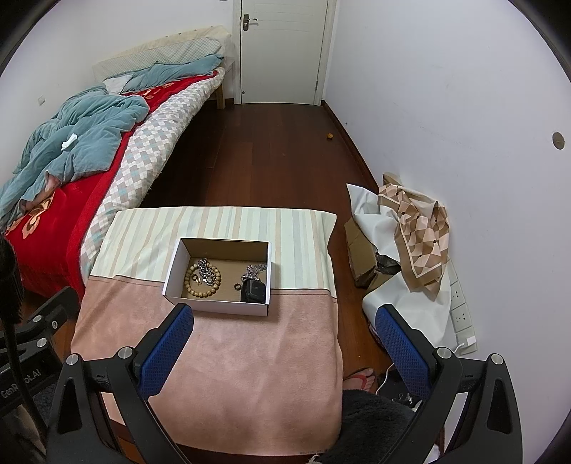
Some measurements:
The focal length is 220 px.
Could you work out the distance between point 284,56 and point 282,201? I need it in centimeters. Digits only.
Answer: 164.1
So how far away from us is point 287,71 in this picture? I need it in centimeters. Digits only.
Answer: 172.1
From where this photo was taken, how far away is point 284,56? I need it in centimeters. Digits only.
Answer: 157.7
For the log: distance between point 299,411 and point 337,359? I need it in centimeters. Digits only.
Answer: 12.1
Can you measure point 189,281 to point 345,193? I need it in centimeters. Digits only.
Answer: 108.5
